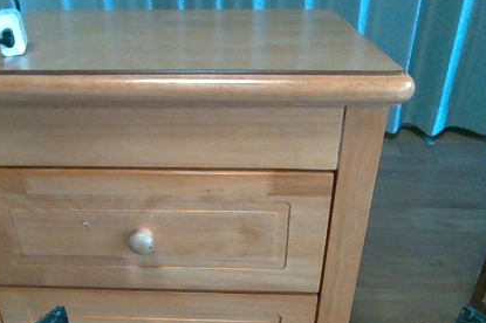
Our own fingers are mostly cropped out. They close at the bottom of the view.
What would it take, sideways and vertically, for the arm to point at the charger seen at 5,32?
=> Move 203mm left and 1mm up.
The charger seen at 5,32: how far in front of the fingers, along the direction the hand points?
=> It's 377mm.
